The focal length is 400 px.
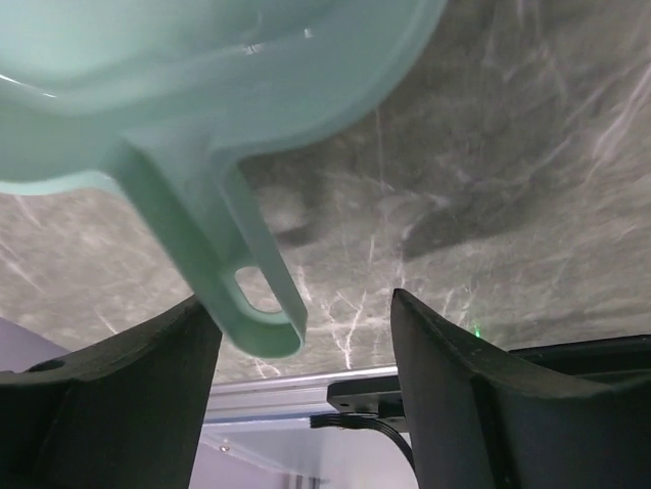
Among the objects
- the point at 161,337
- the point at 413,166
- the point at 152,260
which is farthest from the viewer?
the point at 152,260

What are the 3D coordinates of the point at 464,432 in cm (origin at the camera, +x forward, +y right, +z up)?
(7.2, 2.5, -3.4)

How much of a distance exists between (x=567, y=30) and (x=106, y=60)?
0.373 ft

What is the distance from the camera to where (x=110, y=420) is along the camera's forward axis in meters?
0.069

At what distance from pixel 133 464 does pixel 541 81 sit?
127mm

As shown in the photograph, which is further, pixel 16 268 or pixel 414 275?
pixel 16 268

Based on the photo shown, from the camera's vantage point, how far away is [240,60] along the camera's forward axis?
0.330ft

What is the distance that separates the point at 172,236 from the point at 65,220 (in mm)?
81

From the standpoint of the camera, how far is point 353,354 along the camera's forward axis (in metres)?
0.230

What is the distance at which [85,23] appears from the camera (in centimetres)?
9.8

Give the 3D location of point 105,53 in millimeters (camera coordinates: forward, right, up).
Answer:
(103, -57, 50)

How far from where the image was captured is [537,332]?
0.193 metres

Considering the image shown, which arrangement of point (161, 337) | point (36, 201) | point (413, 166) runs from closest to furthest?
1. point (161, 337)
2. point (413, 166)
3. point (36, 201)

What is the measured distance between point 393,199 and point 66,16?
0.103 meters

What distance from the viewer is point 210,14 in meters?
0.094

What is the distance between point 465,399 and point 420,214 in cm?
7.8

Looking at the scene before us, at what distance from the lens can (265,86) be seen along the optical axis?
0.101 m

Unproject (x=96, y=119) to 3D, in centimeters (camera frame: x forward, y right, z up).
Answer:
(10.8, -6.3, 3.4)

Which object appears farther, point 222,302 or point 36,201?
point 36,201

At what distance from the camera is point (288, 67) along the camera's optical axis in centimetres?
9.9

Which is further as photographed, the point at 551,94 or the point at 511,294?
the point at 511,294

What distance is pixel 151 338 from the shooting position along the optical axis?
0.300ft

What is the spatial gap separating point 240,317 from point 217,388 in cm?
18.7
